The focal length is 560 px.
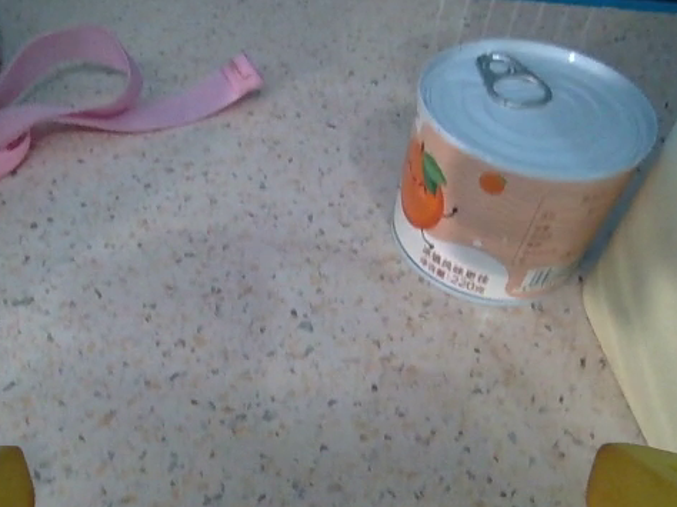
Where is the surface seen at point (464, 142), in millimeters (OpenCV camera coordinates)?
(38, -34, 173)

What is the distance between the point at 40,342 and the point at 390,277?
0.125 metres

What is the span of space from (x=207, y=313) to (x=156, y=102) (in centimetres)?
13.3

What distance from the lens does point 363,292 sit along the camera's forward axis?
8.09 inches

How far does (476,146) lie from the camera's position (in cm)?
17.1

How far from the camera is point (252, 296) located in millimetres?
201

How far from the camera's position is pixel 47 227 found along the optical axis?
0.215 m

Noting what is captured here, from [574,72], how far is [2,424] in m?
0.218

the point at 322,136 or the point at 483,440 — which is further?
the point at 322,136

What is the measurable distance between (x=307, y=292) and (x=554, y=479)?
0.099m

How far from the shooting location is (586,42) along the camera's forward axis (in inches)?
13.65

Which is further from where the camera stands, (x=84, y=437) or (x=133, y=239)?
(x=133, y=239)

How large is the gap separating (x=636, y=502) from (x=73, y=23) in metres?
0.359

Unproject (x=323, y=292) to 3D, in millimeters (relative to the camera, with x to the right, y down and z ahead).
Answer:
(-6, 14, 204)

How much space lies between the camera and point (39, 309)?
0.189m

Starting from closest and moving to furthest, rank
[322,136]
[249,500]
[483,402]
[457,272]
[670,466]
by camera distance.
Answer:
[670,466]
[249,500]
[483,402]
[457,272]
[322,136]

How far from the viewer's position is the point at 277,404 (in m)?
0.173

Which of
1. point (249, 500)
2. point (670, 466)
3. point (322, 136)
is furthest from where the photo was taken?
point (322, 136)

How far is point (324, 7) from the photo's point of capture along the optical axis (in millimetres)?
356

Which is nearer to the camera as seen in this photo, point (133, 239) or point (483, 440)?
point (483, 440)

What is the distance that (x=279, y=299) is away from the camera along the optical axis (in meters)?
0.201

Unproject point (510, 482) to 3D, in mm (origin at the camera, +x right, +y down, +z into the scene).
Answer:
(50, 66, 163)

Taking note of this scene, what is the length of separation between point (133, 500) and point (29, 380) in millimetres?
55
